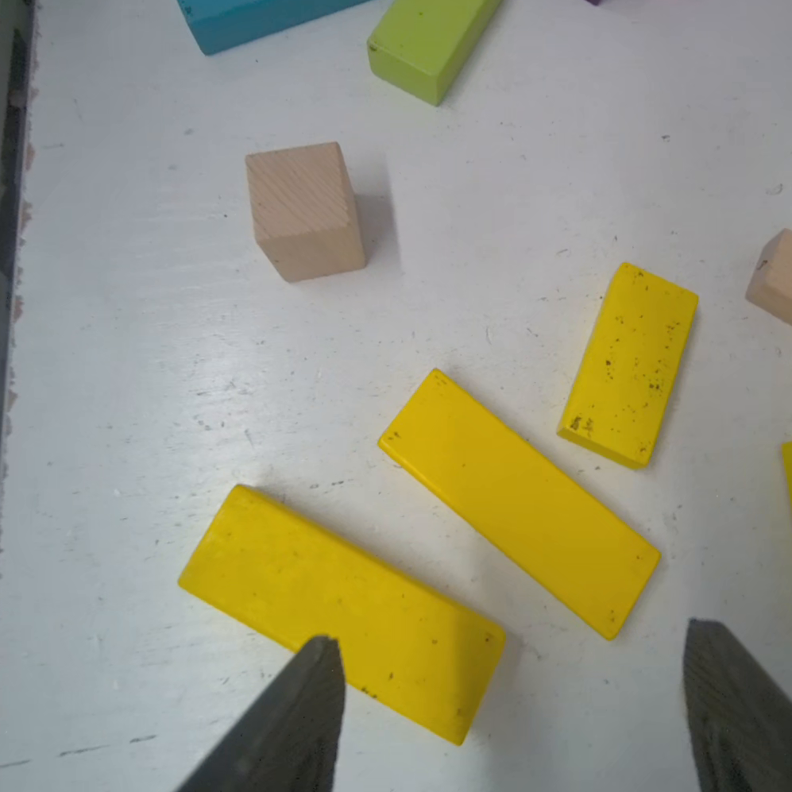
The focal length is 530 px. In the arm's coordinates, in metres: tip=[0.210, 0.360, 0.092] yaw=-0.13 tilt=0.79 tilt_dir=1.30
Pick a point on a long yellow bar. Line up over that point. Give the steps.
Long yellow bar: pixel (338, 612)
Going straight down, the gripper lands at: (457, 606)
Offset right in the picture ≈ -0.034 m
Offset up in the picture ≈ -0.001 m
Picture right, in the arm's axes = (cos(yaw), sin(yaw)) = (cos(-0.13), sin(-0.13)) = (0.992, -0.130)
Picture up, in the arm's axes = (-sin(yaw), cos(yaw)) = (0.130, 0.992)
Move = offset right * picture right + offset up * picture up = -0.034 * (0.992, -0.130) + (-0.001) * (0.130, 0.992) = (-0.034, 0.003) m
New position = tip + move = (0.210, 0.360) + (-0.034, 0.003) = (0.176, 0.363) m
Distance to move = sqrt((-0.034)^2 + 0.003^2) = 0.034 m
Already lined up (within 0.02 m)? 0.034 >= 0.02, so no
